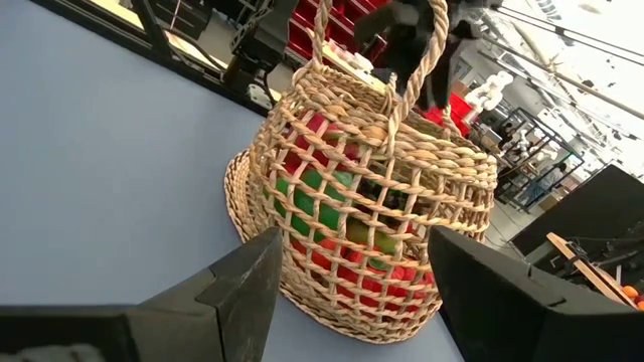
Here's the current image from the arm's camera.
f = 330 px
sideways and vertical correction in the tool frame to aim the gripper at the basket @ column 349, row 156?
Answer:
Right 12 mm / down 22 mm.
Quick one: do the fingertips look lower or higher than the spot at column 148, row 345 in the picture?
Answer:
Higher.
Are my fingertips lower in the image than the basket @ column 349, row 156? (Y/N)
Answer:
Y.
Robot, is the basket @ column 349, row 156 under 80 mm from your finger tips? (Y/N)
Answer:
N.
